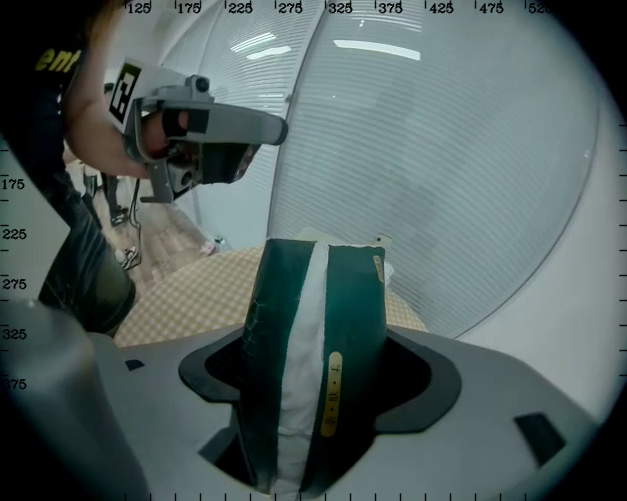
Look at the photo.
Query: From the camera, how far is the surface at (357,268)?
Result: 0.092 m
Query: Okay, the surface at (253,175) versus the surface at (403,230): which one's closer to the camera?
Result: the surface at (403,230)
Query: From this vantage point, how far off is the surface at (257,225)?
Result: 0.801 m
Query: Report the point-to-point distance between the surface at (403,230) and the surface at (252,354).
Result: 0.539 m
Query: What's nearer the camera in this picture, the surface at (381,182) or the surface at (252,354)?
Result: the surface at (252,354)
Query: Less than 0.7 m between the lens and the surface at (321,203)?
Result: yes
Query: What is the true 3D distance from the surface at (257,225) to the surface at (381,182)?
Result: 0.660 m
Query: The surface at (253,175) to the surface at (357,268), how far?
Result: 0.796 m
